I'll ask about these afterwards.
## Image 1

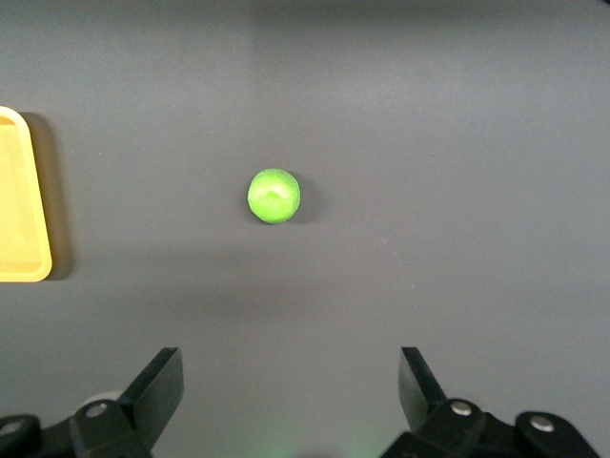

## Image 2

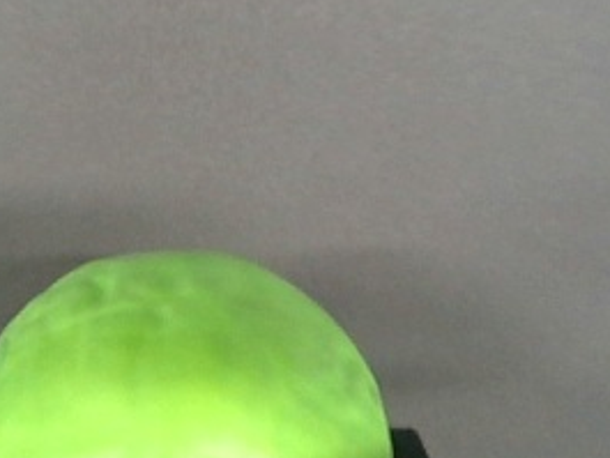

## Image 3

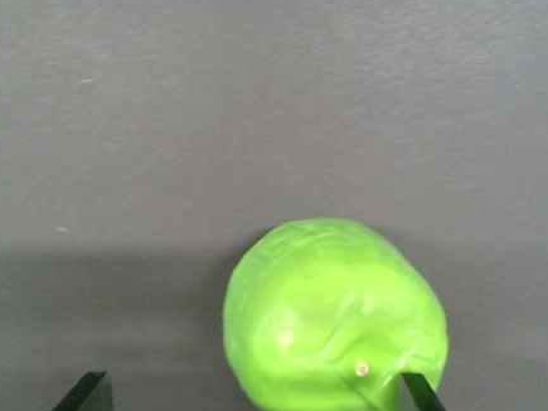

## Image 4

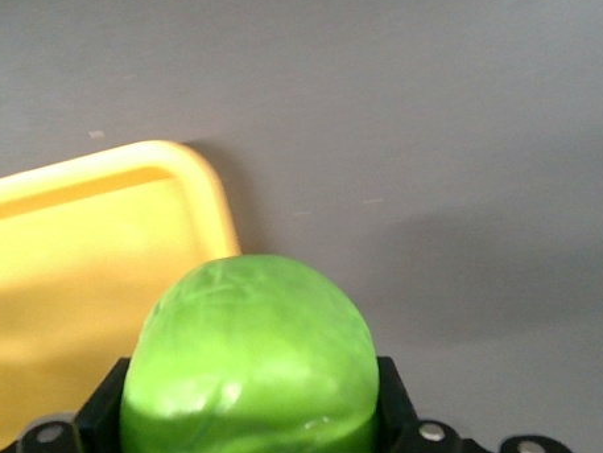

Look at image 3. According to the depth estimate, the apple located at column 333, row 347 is 13.6 centimetres from the camera.
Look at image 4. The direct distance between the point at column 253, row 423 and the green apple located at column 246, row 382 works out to 0.9 centimetres.
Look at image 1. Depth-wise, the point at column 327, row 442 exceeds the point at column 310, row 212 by 8.6 centimetres.
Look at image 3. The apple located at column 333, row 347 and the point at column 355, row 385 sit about 1.3 centimetres from each other.
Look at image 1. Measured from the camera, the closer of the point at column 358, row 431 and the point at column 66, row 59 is the point at column 66, row 59.
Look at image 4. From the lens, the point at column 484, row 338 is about 31.2 centimetres away.
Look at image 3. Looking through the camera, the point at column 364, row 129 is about 20.1 centimetres away.
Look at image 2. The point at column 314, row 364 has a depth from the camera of 13.3 centimetres.
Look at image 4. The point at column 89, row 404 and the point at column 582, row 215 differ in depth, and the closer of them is the point at column 89, row 404.
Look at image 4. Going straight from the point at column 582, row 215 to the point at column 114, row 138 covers 27.6 centimetres.
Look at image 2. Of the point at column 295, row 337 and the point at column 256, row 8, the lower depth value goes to the point at column 295, row 337.
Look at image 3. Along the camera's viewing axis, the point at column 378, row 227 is 20.4 centimetres out.
